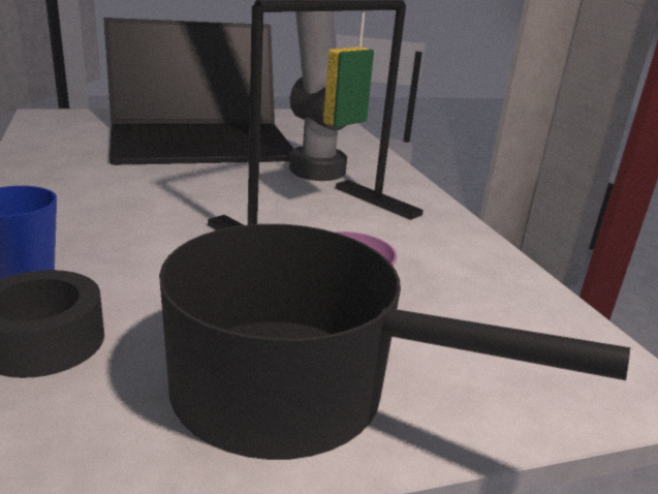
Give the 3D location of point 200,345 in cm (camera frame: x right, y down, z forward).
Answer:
(-9.4, 7.2, 44.5)

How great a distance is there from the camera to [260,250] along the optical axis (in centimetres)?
60.8

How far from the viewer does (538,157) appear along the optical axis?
2620mm

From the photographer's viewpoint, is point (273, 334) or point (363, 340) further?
point (273, 334)

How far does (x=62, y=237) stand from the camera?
0.79m

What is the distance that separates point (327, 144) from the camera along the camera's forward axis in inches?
41.47

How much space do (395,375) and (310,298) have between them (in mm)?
117

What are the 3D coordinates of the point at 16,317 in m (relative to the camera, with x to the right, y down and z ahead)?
(-0.310, 0.070, 0.600)

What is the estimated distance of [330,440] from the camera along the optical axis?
48.5 centimetres

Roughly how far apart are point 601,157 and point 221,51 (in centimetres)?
157.5

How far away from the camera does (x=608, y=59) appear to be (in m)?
2.20

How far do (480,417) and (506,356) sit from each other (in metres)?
0.14

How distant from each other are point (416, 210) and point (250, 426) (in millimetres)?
552

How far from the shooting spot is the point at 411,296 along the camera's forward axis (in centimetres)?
72.7

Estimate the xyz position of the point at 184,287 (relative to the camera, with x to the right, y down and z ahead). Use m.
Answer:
(-0.132, 0.037, 0.558)

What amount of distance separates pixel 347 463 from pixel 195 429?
4.91 inches

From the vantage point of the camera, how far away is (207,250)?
1.883ft

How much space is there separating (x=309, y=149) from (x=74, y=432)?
2.224 feet

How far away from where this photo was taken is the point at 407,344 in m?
0.64
